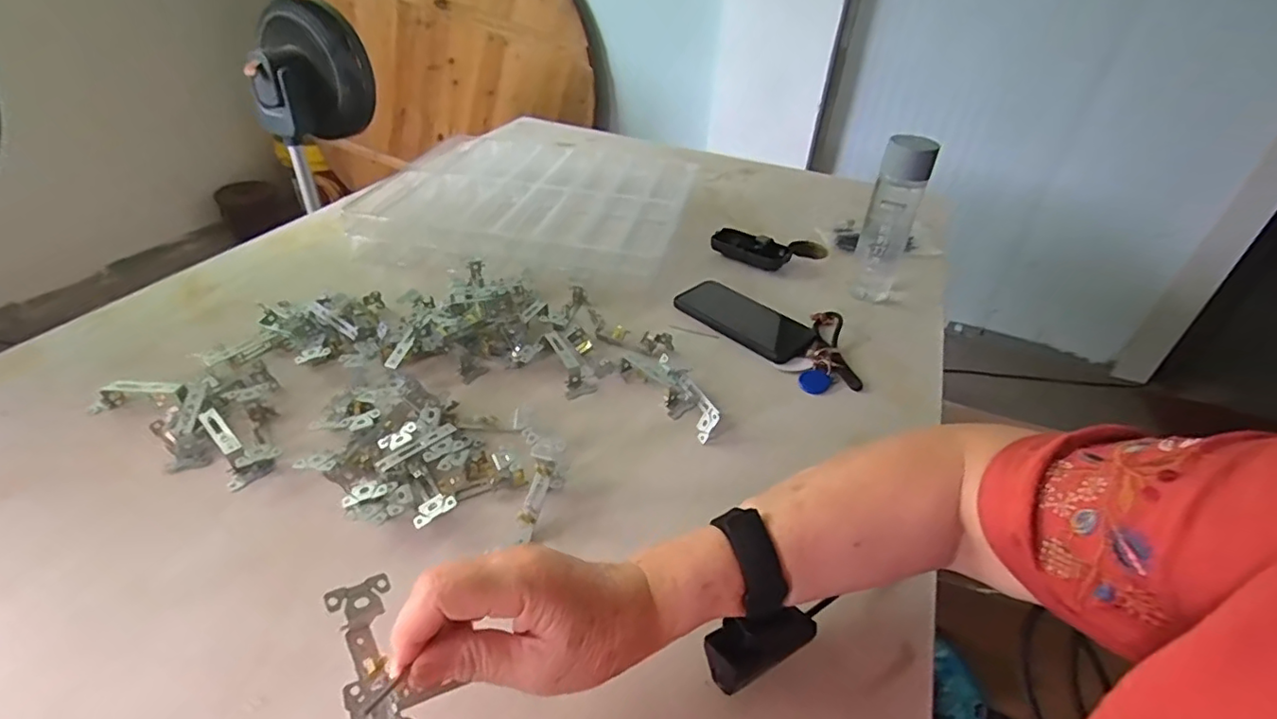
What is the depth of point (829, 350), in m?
0.66
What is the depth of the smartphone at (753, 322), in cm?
71.4
